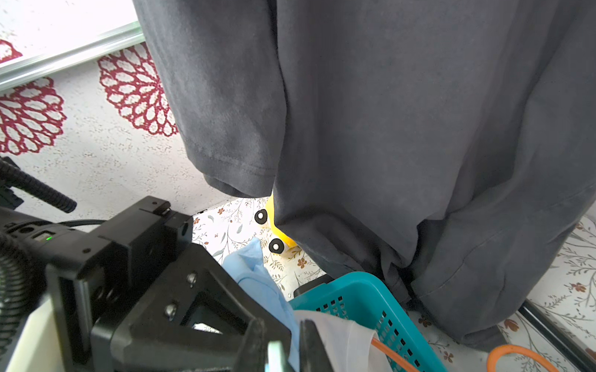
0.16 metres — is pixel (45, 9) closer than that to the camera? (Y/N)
N
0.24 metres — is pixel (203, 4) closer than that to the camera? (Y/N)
Y
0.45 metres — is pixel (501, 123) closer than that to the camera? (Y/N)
Y
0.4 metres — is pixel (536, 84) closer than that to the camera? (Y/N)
Y
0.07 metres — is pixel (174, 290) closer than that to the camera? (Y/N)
N
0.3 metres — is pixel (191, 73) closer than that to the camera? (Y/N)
Y
